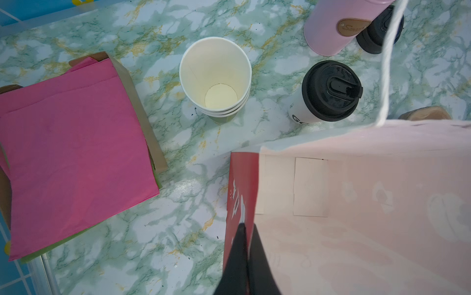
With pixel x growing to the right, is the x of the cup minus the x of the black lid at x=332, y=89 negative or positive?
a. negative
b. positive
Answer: a.
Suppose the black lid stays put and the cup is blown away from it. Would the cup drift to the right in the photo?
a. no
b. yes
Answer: a.
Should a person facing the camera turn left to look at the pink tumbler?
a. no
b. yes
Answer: b.
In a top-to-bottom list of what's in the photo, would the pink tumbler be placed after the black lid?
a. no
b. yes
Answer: a.
